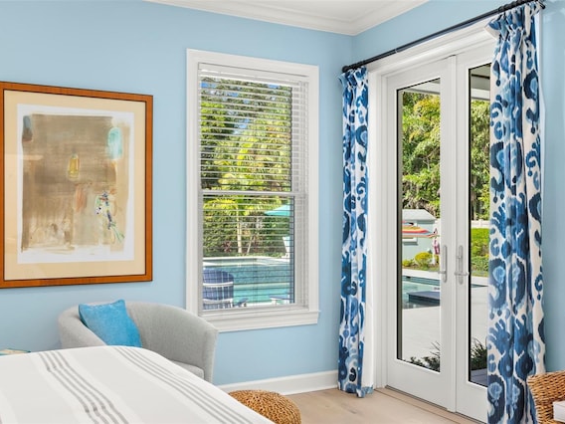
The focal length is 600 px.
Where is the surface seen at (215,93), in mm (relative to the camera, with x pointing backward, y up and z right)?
(-4323, 858, -485)

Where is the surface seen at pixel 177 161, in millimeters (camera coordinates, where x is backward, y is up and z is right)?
(-4156, 348, -728)

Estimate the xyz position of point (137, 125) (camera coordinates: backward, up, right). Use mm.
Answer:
(-4009, 576, -968)

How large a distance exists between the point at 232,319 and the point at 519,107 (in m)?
2.39

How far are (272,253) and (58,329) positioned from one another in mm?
1639

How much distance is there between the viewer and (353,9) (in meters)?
4.41

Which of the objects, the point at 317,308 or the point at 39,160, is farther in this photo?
the point at 317,308

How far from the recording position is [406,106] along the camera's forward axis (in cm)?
446

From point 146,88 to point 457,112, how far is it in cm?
208

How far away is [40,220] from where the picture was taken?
3724mm

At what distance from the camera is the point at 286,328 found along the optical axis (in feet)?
14.9

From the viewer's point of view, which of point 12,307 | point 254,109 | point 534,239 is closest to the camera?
point 534,239

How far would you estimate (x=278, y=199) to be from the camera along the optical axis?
15.0ft

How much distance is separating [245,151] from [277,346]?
4.85 ft

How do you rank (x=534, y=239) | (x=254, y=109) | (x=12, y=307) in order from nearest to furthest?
(x=534, y=239) < (x=12, y=307) < (x=254, y=109)

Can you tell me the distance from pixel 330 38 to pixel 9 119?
244 cm

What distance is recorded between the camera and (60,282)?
377 centimetres

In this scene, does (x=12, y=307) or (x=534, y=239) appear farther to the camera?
(x=12, y=307)

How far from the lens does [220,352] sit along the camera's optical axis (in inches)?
168

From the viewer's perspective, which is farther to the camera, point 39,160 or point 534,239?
point 39,160

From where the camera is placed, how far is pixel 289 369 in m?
4.55

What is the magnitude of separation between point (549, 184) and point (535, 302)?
0.62 m

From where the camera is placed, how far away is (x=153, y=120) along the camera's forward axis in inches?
160
